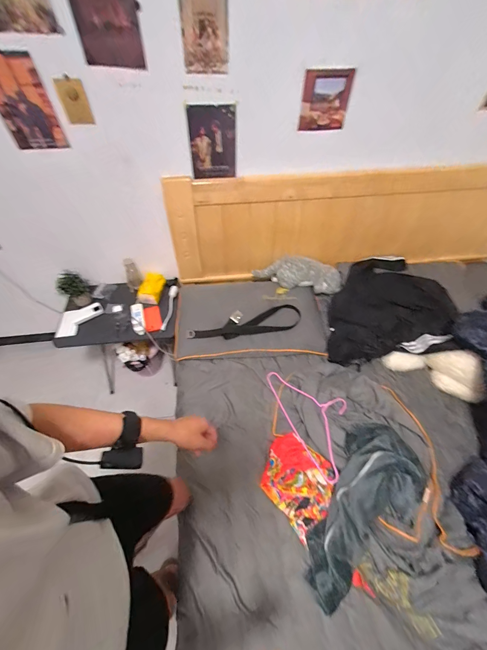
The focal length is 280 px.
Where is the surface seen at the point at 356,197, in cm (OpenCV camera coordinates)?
(50.6, -57.1, 123.7)

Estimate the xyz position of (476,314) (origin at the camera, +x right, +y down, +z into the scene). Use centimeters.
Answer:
(94.3, -4.1, 111.6)

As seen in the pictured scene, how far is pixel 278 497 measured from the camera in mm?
916

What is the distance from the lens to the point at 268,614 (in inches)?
29.91

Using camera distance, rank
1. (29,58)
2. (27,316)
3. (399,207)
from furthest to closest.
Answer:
(27,316) > (399,207) > (29,58)

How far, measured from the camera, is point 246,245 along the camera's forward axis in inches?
55.90

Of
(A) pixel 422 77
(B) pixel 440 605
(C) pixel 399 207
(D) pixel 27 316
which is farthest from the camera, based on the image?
(D) pixel 27 316

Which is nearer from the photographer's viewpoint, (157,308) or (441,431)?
(441,431)

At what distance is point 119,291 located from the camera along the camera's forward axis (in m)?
1.535

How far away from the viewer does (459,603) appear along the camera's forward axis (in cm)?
73.1

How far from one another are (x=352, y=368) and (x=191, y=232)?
3.077 ft

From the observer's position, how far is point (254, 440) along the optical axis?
3.331ft

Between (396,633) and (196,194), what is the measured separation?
1583mm

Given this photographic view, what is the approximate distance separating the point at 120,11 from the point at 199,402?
1.206 meters

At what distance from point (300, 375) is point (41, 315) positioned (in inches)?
63.42

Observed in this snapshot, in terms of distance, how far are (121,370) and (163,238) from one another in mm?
859

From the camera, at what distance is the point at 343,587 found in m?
0.770

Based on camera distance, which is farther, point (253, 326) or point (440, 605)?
point (253, 326)

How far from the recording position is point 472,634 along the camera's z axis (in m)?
0.689

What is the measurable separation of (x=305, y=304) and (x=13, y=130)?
53.18 inches

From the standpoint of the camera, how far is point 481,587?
75.5cm

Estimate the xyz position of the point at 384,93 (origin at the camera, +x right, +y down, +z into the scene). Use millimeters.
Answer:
(561, -916, 1094)

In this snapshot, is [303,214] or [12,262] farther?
[12,262]
